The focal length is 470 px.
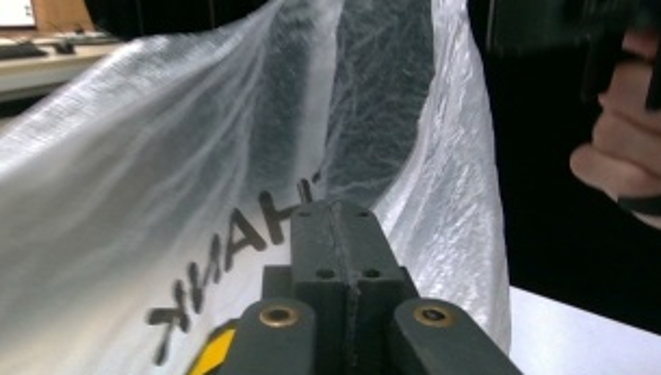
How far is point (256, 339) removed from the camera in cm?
6.2

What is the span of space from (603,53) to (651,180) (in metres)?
0.060

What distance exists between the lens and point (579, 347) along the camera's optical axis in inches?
18.99

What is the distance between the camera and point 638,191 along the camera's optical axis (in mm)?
210

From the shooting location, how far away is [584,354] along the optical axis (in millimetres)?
474

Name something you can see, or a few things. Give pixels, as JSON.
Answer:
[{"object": "bag", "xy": [150, 233]}]

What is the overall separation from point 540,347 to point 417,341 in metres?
0.472

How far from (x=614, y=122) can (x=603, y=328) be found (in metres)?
0.394

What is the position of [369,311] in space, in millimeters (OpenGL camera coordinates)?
(6, -21, -80)

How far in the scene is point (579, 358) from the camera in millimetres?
467

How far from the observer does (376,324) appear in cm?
8.1

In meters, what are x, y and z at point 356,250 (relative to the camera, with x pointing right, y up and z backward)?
(0.005, -0.012, -0.091)

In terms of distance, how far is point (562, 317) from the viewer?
52.4 cm

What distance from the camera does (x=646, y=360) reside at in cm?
47.6
